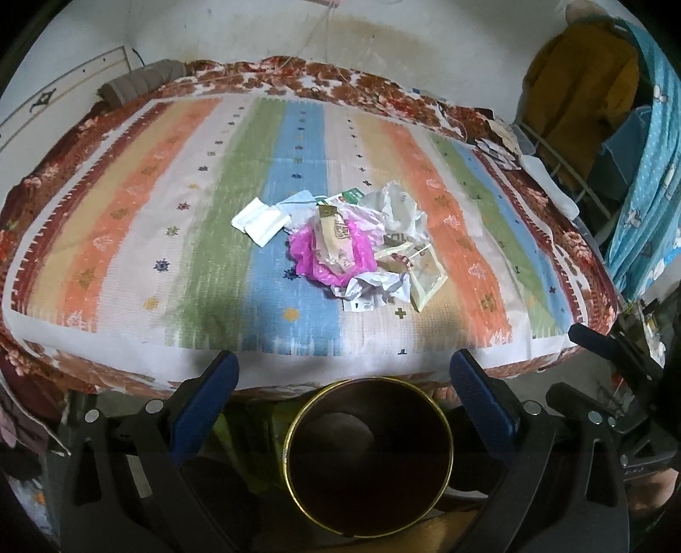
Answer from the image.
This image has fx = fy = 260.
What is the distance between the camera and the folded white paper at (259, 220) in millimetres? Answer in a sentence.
The camera's distance to the folded white paper at (259, 220) comes out to 364 mm.

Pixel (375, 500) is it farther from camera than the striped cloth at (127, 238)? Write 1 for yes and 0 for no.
1

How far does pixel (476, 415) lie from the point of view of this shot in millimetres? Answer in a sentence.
The picture puts pixel (476, 415) at a depth of 80 mm.

